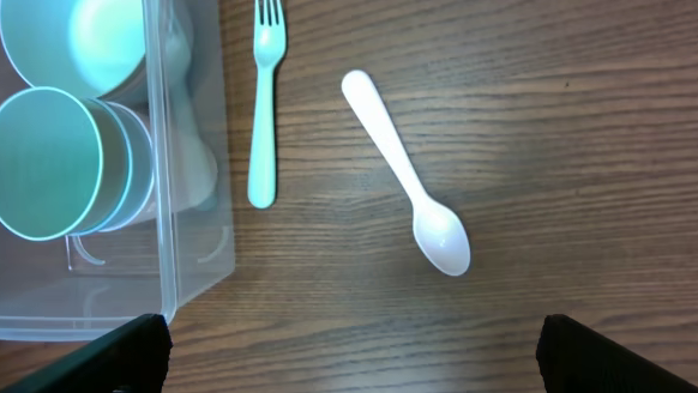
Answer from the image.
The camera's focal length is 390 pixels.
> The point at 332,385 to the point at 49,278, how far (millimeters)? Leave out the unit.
270
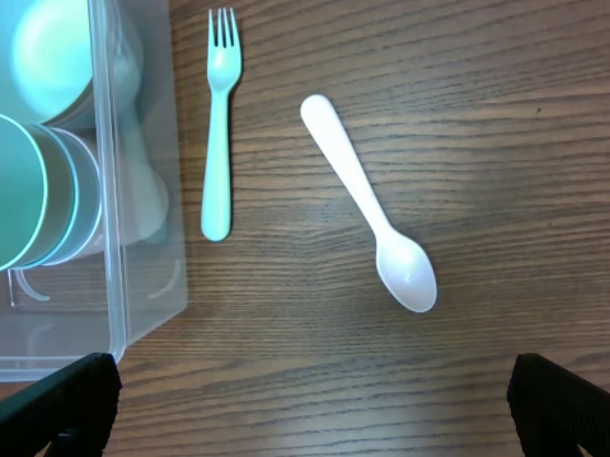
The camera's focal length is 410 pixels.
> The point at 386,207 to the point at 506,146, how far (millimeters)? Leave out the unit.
84
